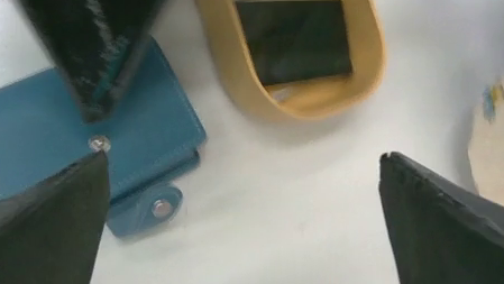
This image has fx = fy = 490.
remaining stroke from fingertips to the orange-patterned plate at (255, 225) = no orange-patterned plate visible
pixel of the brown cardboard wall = can't see any brown cardboard wall
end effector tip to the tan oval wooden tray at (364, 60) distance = 18.4 centimeters
